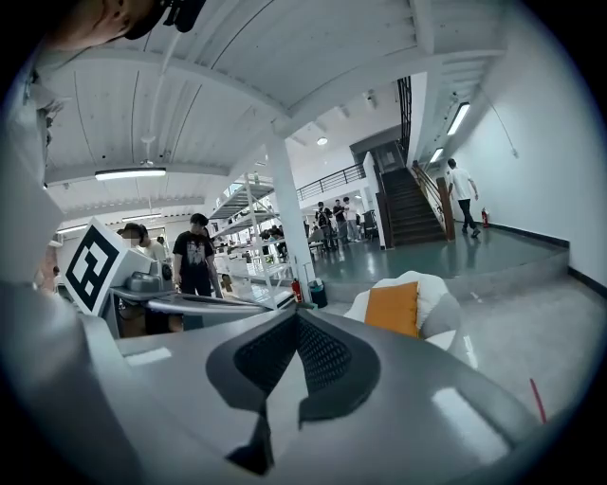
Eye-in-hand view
Operator: Which of pixel [214, 183] and pixel [217, 257] is at the front, depth-wise?
Robot: pixel [217, 257]
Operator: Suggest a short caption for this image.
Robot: Gripper's view of a busy indoor workspace
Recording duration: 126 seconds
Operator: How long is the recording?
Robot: The recording is 126 seconds long.
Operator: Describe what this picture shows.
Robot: A fisheye view past a dark gripper shows a large white indoor space with people standing around, a staircase, shelving and a white chair with an orange cushion.
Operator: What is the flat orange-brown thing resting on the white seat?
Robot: It looks like a cushion.
Operator: How far is pixel [217, 257] located from the pillow @ [395, 309], in feet?
Robot: 9.8 ft
Operator: How much further from the lens than the pillow @ [395, 309] is pixel [214, 141], in feet?
Robot: 3.5 ft
